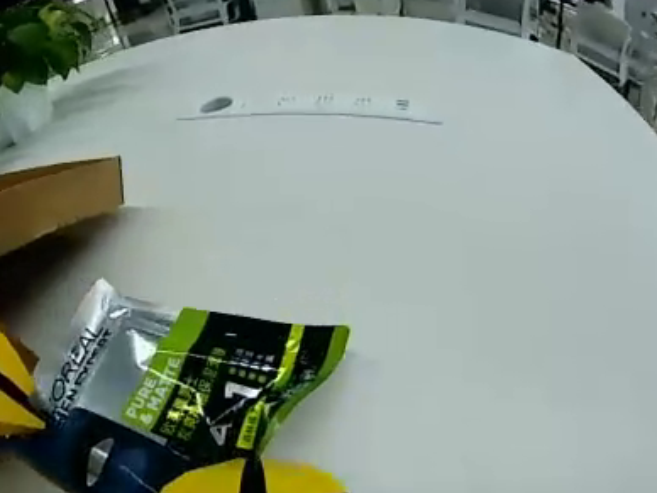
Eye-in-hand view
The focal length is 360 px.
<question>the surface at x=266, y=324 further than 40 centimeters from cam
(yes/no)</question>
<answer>No.</answer>
